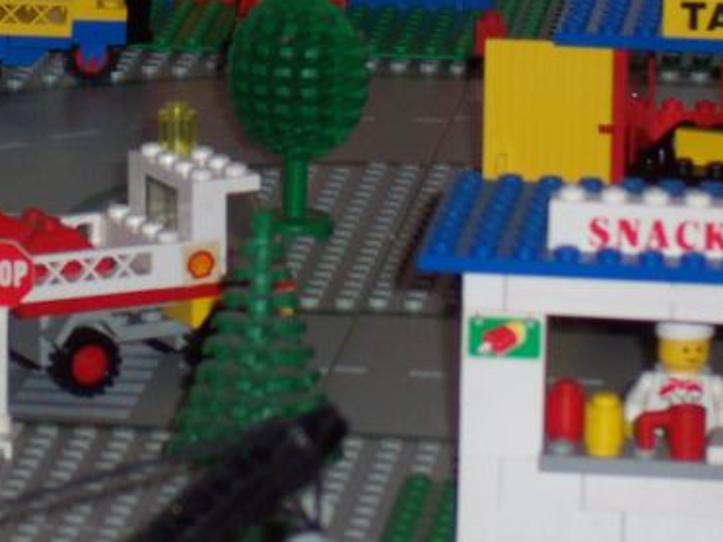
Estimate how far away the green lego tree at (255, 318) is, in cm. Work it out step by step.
Edge pixels: (269, 212), (185, 450)
True size ~ 5.0 cm
Size in pixels = sqrt((269 - 185)**2 + (450 - 212)**2) = 252 px
Focal length ~ 6440 px
Distance = focal length * true size / size in pixels = 6440 * 5.0 / 252 = 127.8 cm
